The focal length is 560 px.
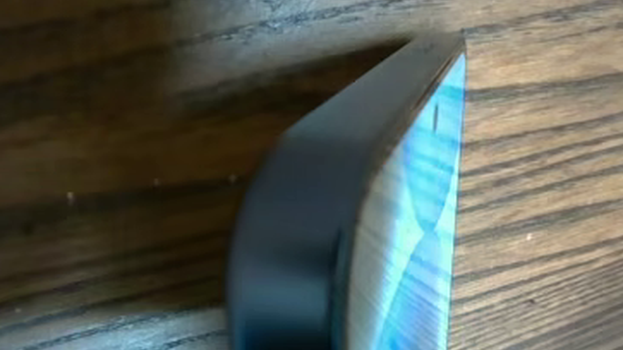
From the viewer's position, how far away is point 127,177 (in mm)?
90

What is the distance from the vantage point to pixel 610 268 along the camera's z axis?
13.2 cm

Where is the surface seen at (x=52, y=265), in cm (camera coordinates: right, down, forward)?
(-4.0, 1.4, 9.1)

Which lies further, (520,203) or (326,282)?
(520,203)

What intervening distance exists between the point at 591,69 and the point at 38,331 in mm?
113

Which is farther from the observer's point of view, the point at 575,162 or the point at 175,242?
the point at 575,162

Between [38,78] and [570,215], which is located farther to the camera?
[570,215]

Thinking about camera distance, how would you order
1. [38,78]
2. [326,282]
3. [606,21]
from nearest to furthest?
[326,282]
[38,78]
[606,21]

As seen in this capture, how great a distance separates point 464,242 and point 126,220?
66mm

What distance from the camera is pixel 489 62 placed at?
10.2cm

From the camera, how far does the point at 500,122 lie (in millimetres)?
108

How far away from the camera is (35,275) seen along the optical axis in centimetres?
9.1

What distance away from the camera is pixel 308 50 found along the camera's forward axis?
0.092 metres

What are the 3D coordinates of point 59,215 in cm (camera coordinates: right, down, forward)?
(-3.8, 0.6, 8.9)

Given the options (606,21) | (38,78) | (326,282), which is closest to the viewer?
(326,282)

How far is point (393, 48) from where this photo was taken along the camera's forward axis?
0.096m

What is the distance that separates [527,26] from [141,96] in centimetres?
6.9

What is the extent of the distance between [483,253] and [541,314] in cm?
2.9

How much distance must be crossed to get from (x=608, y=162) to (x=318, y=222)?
0.098m

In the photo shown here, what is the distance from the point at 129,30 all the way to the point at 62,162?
22mm

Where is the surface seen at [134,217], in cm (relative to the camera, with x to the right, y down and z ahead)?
(-2.8, 0.7, 9.3)

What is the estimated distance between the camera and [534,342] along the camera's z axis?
0.132 meters

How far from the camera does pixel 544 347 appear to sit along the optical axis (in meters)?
0.134
